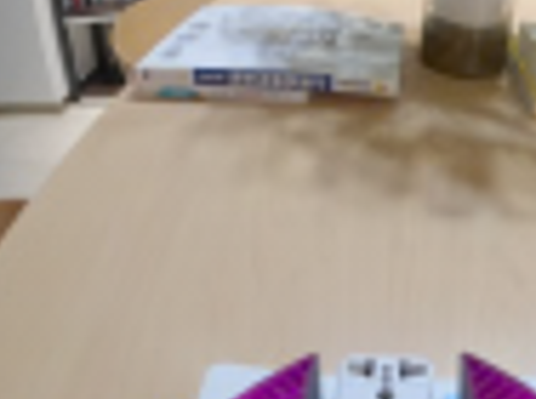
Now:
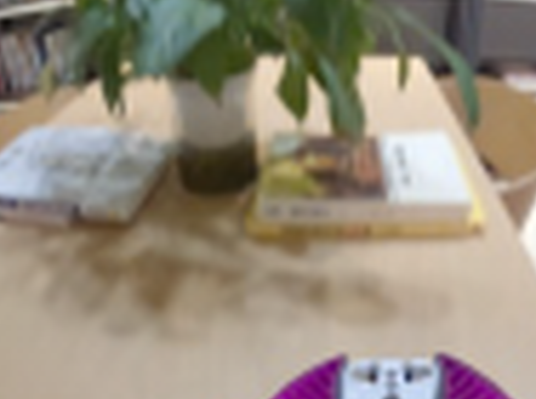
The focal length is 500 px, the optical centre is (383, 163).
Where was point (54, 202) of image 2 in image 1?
[291, 74]
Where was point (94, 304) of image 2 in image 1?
[397, 185]
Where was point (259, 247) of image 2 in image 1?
out of view
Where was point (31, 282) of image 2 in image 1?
[285, 164]
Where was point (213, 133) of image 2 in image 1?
[476, 13]
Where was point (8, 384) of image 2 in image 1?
[310, 294]
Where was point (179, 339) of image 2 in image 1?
[525, 217]
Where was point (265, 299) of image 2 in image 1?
out of view
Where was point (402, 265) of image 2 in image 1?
out of view
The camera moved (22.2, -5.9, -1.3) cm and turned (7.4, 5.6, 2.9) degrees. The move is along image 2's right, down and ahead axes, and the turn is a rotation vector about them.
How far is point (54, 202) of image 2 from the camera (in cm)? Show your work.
Match in image 1: (291, 74)
Lens distortion: too large to triangulate
Depth ≈ 44.1 cm
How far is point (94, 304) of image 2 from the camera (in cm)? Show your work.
Match in image 1: (397, 185)
Lens distortion: too large to triangulate
Depth ≈ 35.8 cm
